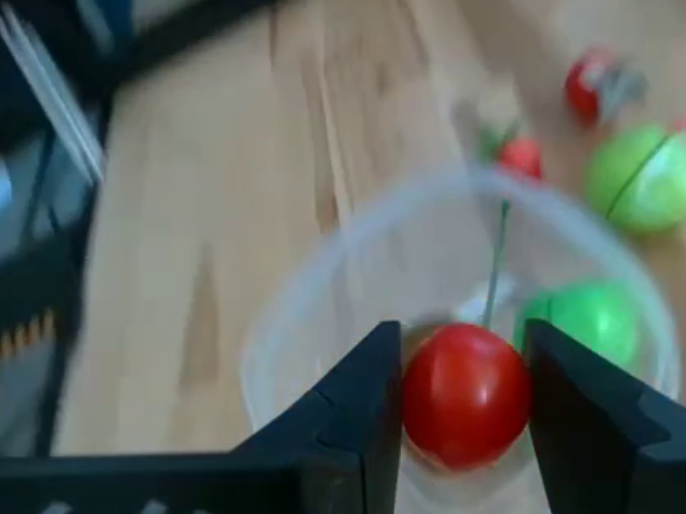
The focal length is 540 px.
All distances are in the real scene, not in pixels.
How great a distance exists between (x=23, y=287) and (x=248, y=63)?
1838 millimetres

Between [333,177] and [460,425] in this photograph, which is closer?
[460,425]

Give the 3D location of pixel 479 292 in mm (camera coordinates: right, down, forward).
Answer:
(71, 18, 272)

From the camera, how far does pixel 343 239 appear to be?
33.3 centimetres

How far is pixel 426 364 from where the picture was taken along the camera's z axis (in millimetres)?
91

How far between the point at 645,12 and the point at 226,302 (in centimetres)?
31.7

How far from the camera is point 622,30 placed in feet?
0.991

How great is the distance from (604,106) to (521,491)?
0.199 m

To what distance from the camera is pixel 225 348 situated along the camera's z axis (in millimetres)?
340

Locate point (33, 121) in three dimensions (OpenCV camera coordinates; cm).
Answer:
(-32.7, -14.6, 61.8)

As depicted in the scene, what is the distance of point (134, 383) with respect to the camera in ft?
1.203

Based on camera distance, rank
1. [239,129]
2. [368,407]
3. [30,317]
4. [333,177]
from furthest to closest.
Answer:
[30,317], [239,129], [333,177], [368,407]

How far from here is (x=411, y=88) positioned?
36.9 cm

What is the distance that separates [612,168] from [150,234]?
1.114 feet

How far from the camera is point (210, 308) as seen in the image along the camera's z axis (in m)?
0.363

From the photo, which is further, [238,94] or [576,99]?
[238,94]

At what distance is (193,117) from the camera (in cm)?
48.7
